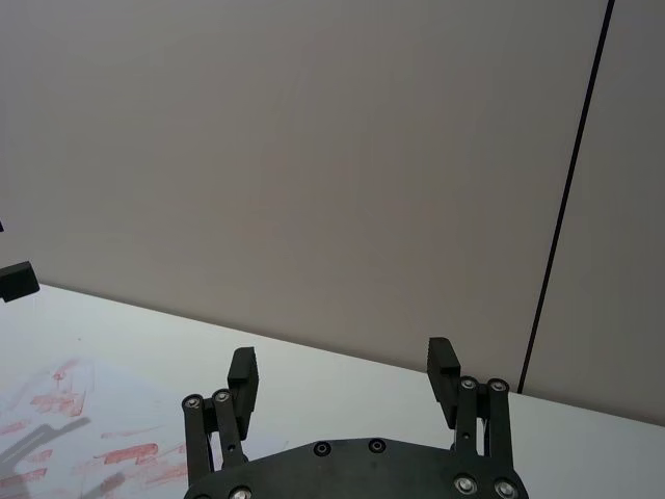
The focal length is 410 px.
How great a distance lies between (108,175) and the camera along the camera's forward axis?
1.723ft

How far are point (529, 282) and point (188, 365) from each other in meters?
0.380

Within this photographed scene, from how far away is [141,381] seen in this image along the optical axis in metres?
0.447

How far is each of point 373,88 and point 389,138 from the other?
0.153 feet

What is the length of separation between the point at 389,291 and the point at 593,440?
0.776 feet

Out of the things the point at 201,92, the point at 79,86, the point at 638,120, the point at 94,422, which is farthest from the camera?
the point at 79,86

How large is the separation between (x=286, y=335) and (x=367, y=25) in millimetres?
364

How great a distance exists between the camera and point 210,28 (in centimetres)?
39.9

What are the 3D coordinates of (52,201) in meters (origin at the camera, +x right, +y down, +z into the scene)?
(-0.399, -0.070, 0.581)

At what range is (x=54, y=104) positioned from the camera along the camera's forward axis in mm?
507

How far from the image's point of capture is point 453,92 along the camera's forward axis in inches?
13.68

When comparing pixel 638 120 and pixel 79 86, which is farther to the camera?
pixel 79 86

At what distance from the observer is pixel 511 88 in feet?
1.086

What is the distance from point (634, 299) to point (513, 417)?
6.22 inches

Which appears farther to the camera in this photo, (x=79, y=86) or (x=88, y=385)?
(x=79, y=86)

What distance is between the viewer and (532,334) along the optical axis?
0.414 m

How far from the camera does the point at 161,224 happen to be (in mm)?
528

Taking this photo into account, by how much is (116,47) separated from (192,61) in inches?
3.89

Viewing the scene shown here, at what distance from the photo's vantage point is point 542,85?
0.323 m

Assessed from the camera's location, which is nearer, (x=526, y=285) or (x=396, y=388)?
(x=526, y=285)

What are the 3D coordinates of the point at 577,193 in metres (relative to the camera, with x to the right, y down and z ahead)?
(0.209, -0.048, 0.345)

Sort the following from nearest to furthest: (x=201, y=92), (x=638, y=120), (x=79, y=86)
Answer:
(x=638, y=120), (x=201, y=92), (x=79, y=86)

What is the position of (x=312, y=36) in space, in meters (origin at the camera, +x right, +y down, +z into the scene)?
(-0.017, -0.193, 0.369)
